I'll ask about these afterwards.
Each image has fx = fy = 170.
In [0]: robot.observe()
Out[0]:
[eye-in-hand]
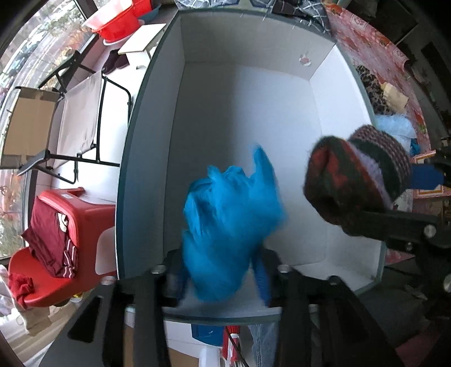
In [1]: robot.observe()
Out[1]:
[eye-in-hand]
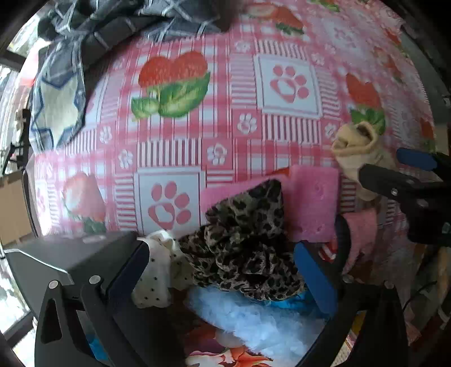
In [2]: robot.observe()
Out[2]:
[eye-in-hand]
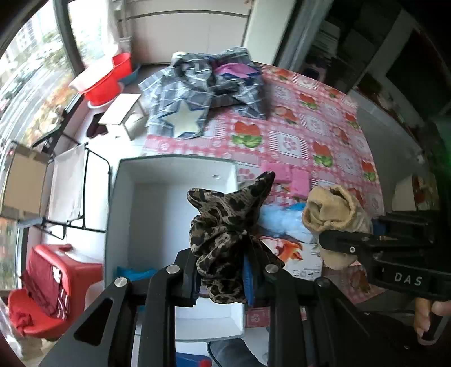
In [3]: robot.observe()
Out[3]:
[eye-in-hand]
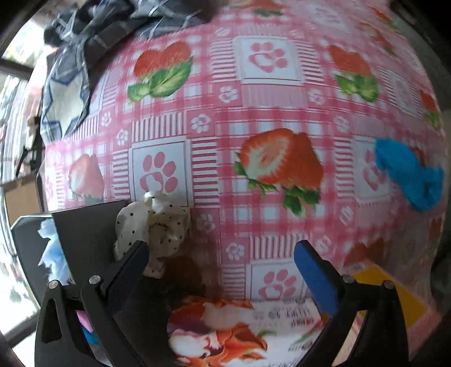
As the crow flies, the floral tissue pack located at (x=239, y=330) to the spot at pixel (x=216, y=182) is 14.0 centimeters.
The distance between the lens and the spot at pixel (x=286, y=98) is 14.4 centimeters.
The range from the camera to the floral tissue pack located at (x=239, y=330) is 11.8 centimeters.
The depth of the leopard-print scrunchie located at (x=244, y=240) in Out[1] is 10.4 centimeters.
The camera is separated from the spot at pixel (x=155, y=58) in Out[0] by 9.8 centimeters.
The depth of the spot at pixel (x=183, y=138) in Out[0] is 18.9 centimeters.
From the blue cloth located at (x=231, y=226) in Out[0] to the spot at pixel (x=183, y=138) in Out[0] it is 14.0 centimeters.
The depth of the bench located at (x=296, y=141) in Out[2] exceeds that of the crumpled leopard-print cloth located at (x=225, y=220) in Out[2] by 36.4 centimeters.
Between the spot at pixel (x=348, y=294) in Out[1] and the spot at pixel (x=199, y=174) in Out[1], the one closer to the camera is the spot at pixel (x=348, y=294) in Out[1].
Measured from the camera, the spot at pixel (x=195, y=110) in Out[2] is 40.4 centimeters away.
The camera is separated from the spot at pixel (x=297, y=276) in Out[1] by 10.4 centimeters.
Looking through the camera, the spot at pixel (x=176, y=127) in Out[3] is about 15.9 centimeters away.
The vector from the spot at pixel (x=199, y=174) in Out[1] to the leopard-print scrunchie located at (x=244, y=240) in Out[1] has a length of 7.7 centimeters.
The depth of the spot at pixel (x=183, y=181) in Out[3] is 16.3 centimeters.
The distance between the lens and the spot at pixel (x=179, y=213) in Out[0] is 18.0 centimeters.
